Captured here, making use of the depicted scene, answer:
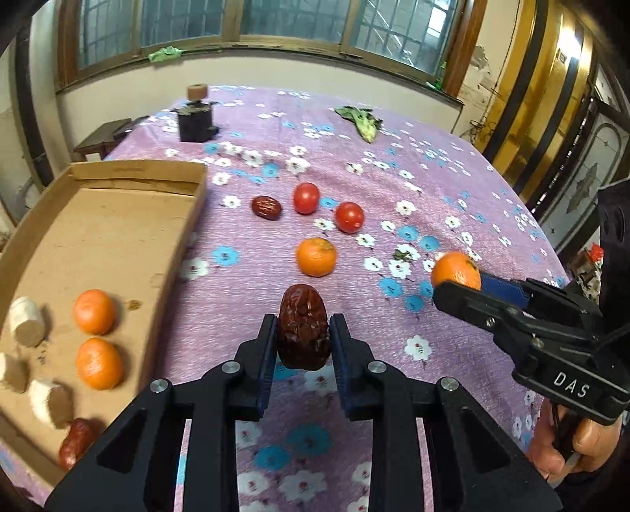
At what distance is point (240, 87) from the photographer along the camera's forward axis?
1.835 ft

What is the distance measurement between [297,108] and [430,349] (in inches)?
20.95

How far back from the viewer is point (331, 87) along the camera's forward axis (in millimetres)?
1072

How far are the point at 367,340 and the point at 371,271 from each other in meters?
0.07

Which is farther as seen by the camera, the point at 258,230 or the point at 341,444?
the point at 258,230

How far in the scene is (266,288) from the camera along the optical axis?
186mm

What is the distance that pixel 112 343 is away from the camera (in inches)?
4.96

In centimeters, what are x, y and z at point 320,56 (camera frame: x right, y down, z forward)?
(9.0, -104.6, 93.4)

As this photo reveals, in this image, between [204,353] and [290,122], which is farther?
[290,122]

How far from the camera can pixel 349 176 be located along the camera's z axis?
0.27 m

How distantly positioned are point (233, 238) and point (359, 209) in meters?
0.12

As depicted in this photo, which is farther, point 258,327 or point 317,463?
point 258,327

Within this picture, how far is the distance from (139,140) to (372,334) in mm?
417

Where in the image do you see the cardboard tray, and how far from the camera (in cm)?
(118, 236), 18.2 cm

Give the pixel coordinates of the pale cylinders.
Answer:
(28,321)

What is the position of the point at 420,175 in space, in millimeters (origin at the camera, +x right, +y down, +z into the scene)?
(199, -139, 359)

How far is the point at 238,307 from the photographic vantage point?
0.17m

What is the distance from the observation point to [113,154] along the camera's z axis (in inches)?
10.74

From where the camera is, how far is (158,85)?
95.4 centimetres
